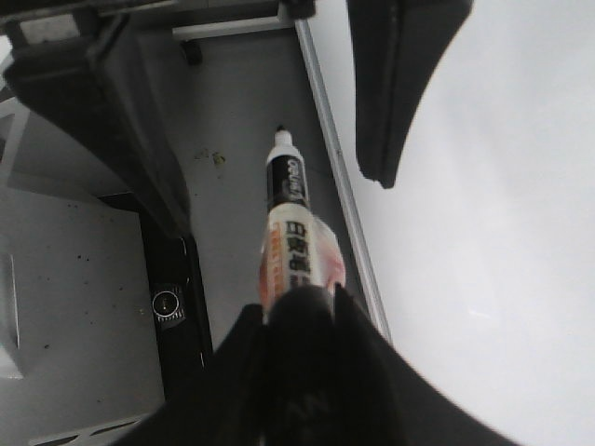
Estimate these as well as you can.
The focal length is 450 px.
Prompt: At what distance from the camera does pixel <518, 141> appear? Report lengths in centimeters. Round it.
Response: Approximately 31 cm.

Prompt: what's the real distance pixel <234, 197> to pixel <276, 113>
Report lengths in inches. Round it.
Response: Just about 9 in.

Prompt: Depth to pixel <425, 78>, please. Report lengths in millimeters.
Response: That's 133 mm.

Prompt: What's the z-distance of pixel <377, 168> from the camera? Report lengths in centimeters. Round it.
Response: 16 cm.

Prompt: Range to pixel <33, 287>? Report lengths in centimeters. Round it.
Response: Roughly 50 cm.

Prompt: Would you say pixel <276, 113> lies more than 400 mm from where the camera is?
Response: Yes

